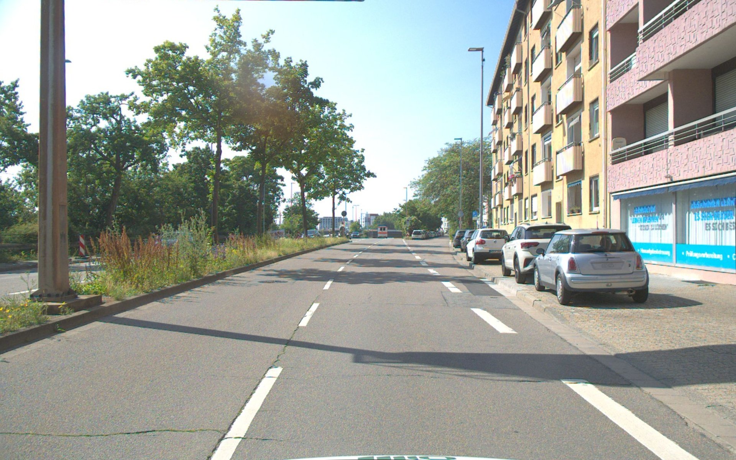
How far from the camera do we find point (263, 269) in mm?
22380

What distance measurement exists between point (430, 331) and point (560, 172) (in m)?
20.5

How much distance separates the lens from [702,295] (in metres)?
12.5

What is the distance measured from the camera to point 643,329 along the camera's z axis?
30.7ft

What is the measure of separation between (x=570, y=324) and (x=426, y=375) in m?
4.73

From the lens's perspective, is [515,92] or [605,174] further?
[515,92]

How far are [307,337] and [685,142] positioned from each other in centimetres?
1338

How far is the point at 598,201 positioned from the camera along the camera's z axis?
2446cm

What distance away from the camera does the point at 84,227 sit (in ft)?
135

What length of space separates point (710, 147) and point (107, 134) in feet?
118

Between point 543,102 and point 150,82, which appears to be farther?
point 543,102

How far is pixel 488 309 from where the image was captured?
39.9 feet

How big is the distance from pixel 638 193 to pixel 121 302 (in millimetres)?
15494

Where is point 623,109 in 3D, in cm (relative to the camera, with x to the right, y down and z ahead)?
(899, -401, 2226)

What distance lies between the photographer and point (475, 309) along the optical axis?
12.2m

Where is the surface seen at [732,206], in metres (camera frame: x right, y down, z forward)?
(8.71, -0.46, 15.04)

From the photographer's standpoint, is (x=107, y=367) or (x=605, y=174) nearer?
(x=107, y=367)

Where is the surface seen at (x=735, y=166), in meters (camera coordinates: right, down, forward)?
(8.33, -1.30, 14.26)

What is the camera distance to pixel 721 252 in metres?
15.2

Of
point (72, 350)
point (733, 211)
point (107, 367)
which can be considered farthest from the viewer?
point (733, 211)

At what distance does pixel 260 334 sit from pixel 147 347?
5.54 feet

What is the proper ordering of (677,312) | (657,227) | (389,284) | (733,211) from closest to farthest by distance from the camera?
(677,312) < (733,211) < (389,284) < (657,227)

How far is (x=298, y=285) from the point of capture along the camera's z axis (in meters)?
16.4
